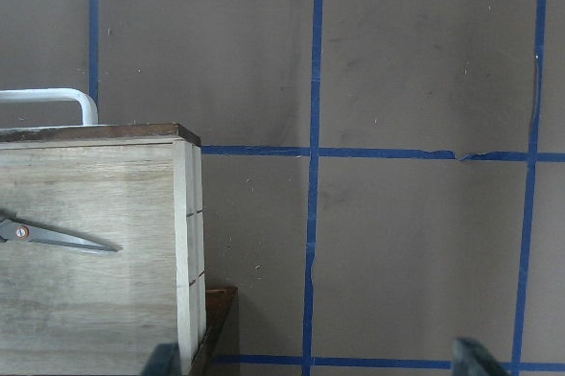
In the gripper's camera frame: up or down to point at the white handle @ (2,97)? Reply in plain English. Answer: To aim directly at the white handle @ (2,97), the end effector must shift, in its own camera frame, up.
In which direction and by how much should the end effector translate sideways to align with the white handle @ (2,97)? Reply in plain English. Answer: The lateral move that lines the hand up with the white handle @ (2,97) is 232 millimeters to the left.
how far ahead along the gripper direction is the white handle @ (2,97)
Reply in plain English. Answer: Counting only the direction the gripper points, the white handle @ (2,97) is ahead of the jaw tips by 199 millimeters.
